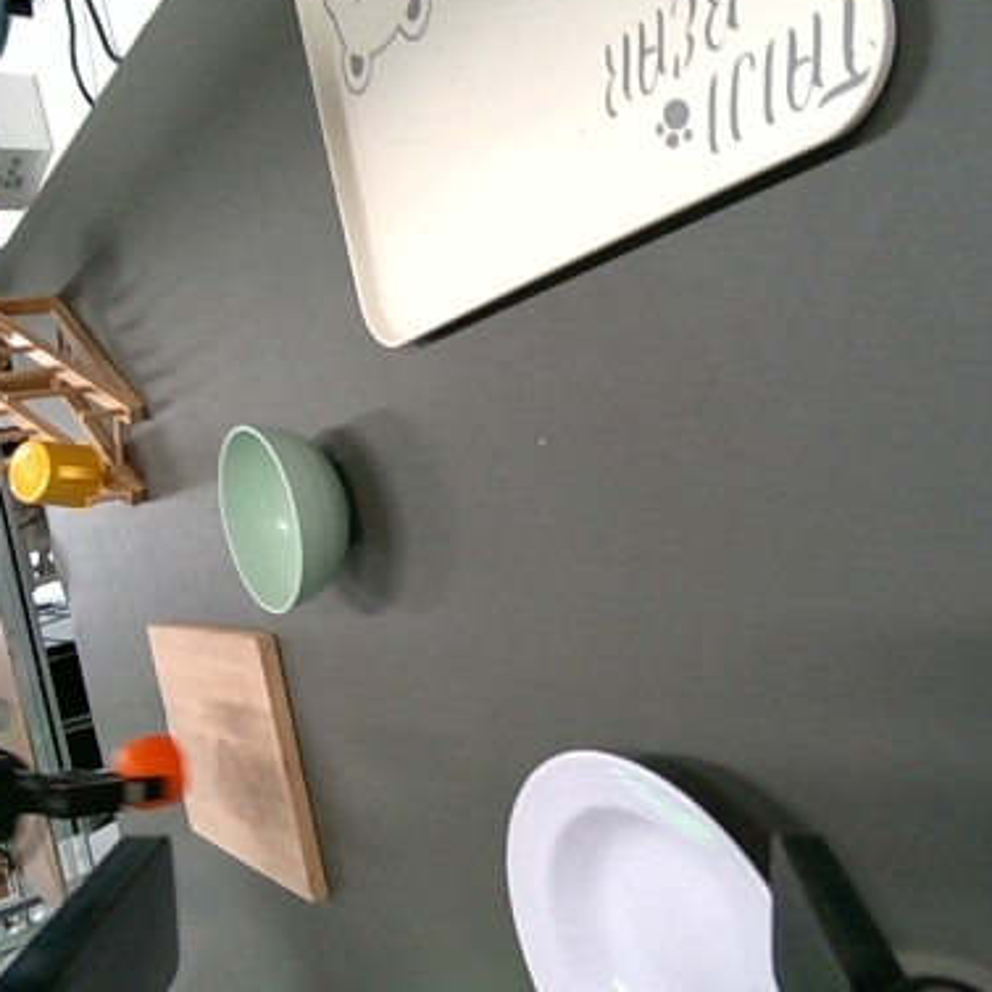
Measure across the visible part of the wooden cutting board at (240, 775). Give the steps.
Real size ≈ 24.0 cm
Endpoints: (210, 628), (259, 868)
Size in the image = √((259 - 210)² + (868 - 628)²) = 245 px
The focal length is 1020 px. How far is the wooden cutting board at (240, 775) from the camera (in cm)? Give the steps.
Depth = focal length × real size / size in the image = 1020 × 24.0 / 245 = 99.9 cm
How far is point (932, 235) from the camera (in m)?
0.346
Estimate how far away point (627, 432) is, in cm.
48.3
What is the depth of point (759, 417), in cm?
41.9
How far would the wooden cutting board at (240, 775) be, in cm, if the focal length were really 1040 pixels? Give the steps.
Depth = focal length × real size / size in the image = 1040 × 24.0 / 245 = 101.9 cm
